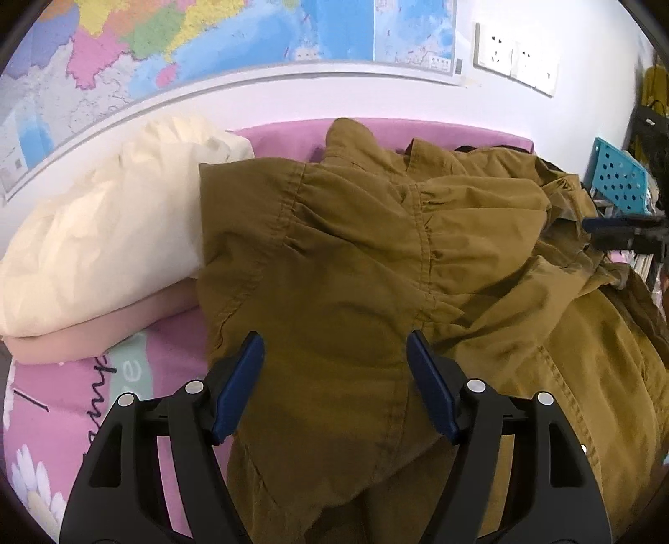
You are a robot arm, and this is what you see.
**Question:** 3 cm: is the spot at pixel column 463, row 408 farther than that from the camera? Write 1 for yes and 0 for no.
**Answer:** 1

**Question:** Camera-to-spot at pixel column 234, row 378 range?
**Answer:** 7.8 cm

**Question:** Is it the case that the spot at pixel column 391, row 304 lies farther from the camera than the spot at pixel column 378, row 89? Write 1 for yes and 0 for no.
**Answer:** 0

**Question:** How far off is the spot at pixel column 492, row 316 from whoever took this picture?
**Answer:** 15.2 cm

**Question:** how far the spot at pixel column 202, row 260 from the spot at pixel column 326, row 167
**Answer:** 10.1 cm

**Question:** How far into the scene is the spot at pixel column 202, row 260, counting from the camera?
**Answer:** 15.2 cm

